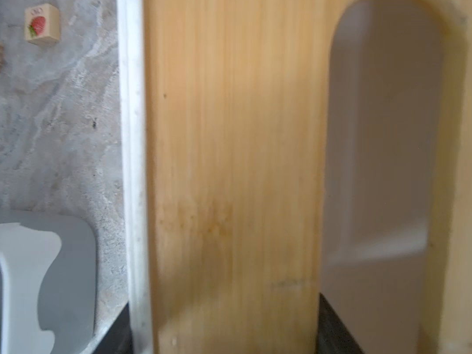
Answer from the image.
Query: Would the gripper, opening to 6 cm, be too small for the small wooden cube at pixel [44, 15]?
Result: No.
Query: Right or left? Which way must the small wooden cube at pixel [44, 15] be moved for it to appear horizontally centred in the photo?
Result: Right.
